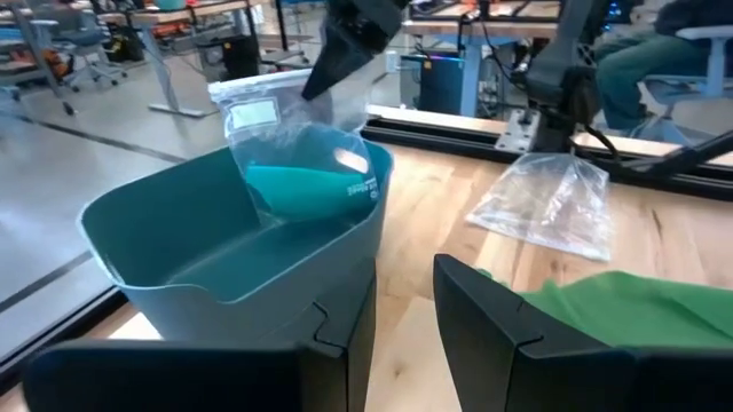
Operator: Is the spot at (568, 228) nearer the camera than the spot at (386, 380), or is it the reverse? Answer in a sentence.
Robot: The spot at (386, 380) is the nearer one.
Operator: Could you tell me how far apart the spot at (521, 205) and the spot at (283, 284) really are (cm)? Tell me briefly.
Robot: 32.9 centimetres
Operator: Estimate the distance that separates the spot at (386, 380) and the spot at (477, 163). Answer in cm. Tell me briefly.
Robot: Around 41.2 centimetres.
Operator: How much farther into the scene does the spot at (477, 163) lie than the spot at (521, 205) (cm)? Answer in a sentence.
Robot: It's 13.1 centimetres farther away.
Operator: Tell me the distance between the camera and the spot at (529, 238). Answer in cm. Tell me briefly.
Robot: 44.6 centimetres.
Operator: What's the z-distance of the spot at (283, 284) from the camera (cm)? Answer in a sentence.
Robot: The camera is 31.7 centimetres from the spot at (283, 284).
